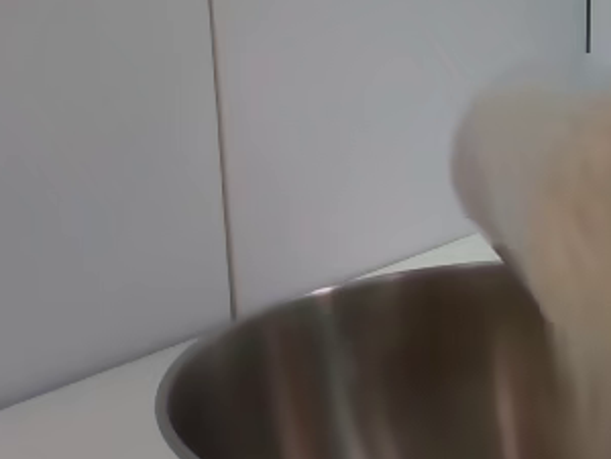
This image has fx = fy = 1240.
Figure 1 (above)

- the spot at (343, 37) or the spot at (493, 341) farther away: spot at (343, 37)
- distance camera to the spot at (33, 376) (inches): 23
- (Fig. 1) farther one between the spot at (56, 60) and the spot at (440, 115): spot at (440, 115)
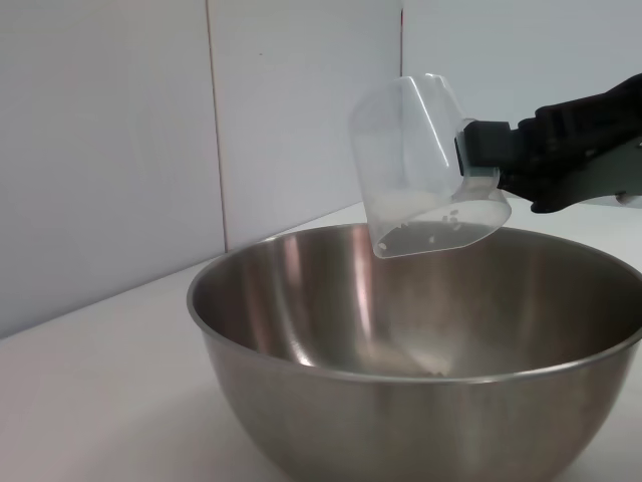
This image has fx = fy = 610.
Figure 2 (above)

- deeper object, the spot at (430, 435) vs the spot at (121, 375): spot at (121, 375)
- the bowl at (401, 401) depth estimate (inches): 8
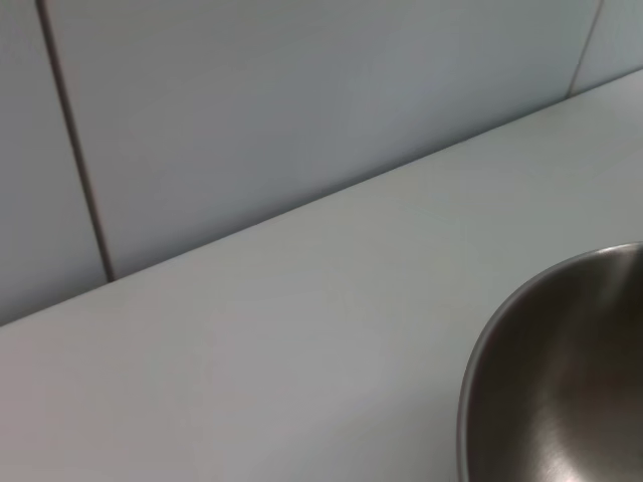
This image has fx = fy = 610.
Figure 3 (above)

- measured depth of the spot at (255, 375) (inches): 12
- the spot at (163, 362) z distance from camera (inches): 12
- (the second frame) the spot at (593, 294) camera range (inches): 13
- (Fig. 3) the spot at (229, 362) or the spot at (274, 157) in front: spot at (229, 362)
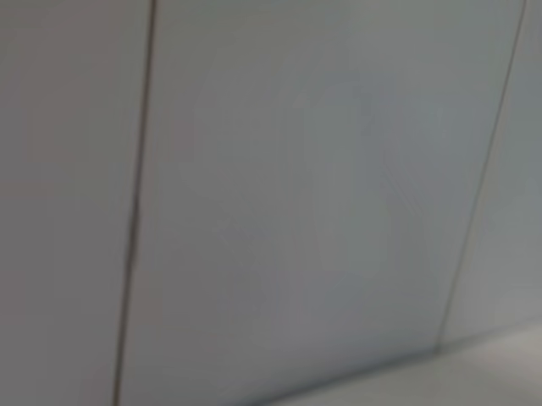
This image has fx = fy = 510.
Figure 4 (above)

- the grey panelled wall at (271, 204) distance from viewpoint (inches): 17
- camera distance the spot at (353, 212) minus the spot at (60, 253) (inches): 5
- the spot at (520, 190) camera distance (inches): 24
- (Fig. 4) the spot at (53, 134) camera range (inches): 13
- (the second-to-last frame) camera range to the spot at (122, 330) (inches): 12
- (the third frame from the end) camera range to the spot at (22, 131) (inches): 19
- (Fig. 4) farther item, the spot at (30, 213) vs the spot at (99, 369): spot at (99, 369)
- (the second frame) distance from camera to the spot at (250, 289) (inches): 14
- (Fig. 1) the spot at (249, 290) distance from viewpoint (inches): 27
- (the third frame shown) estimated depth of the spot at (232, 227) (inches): 15
